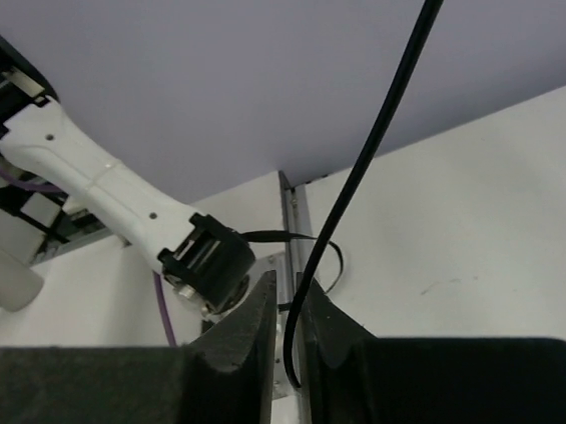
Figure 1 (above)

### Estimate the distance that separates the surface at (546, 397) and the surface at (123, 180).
~15.2 inches

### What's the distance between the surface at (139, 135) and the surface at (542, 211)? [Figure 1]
~22.3 inches

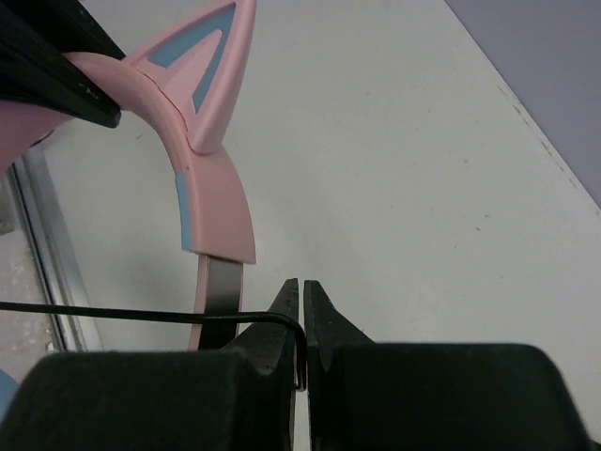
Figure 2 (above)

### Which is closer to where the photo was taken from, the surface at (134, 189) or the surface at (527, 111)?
The surface at (134, 189)

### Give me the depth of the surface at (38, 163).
~18.0 inches

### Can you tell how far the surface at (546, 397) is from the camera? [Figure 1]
~1.2 inches

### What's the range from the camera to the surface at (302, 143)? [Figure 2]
~20.5 inches

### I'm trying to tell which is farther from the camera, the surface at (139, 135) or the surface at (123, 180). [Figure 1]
The surface at (139, 135)

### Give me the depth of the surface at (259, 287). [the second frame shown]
~17.4 inches

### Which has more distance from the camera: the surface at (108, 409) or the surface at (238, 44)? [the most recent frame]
The surface at (238, 44)

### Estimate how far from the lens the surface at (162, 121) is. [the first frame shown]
~24.1 inches

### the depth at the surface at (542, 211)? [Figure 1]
~16.9 inches

